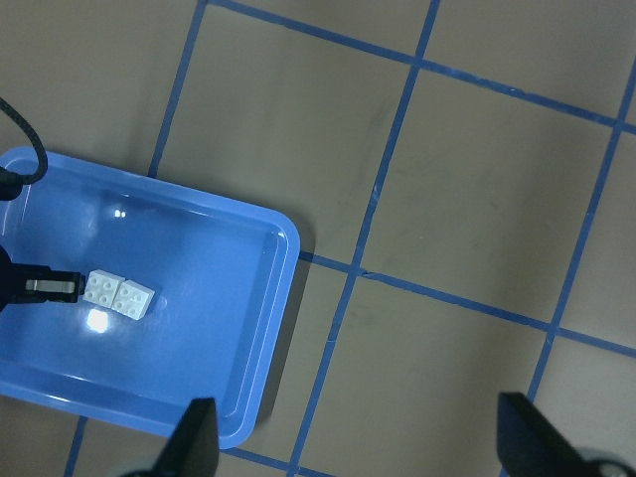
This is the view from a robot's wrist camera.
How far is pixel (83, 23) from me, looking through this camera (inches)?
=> 19.7 in.
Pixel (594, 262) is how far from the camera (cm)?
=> Roughly 52.0 cm from the viewpoint.
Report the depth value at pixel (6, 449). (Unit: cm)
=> Around 52.8 cm.
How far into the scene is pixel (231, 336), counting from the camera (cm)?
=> Somewhere near 52.2 cm.
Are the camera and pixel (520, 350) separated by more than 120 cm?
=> no
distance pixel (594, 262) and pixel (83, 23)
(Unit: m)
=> The distance is about 0.625 m.
